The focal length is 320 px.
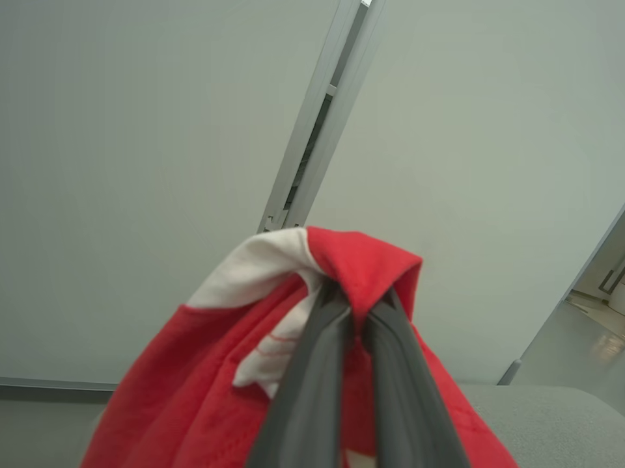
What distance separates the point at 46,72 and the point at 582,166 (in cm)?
112.5

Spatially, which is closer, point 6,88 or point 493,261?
point 6,88

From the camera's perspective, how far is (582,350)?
7.157 ft

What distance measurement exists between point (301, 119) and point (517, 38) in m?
0.467

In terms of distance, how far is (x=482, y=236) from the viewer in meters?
0.779

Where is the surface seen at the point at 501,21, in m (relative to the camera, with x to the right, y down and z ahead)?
(0.358, -0.406, 0.557)

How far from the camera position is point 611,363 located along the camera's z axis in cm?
215.5

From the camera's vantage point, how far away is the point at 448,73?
0.576 m

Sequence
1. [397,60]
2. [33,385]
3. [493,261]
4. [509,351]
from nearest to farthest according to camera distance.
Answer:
[397,60]
[33,385]
[493,261]
[509,351]

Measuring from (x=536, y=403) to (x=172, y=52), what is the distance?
0.886 metres

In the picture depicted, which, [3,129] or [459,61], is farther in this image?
[459,61]

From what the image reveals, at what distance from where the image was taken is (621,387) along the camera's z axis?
181.2 centimetres

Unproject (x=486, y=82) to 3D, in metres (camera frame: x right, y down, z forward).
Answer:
(0.349, -0.307, 0.602)

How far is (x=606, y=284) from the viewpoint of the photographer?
132.51 inches

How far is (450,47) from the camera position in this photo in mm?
555

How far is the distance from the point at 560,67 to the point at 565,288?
73.6cm

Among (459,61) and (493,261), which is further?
(493,261)

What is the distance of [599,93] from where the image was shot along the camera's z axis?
0.687m

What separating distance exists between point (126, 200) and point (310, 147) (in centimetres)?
31.3

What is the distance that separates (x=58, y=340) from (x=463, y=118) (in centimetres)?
87.8

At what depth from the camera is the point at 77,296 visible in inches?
22.82

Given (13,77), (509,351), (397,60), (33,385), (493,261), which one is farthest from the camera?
(509,351)

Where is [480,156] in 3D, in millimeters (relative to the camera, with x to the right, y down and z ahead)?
(374, -174, 674)
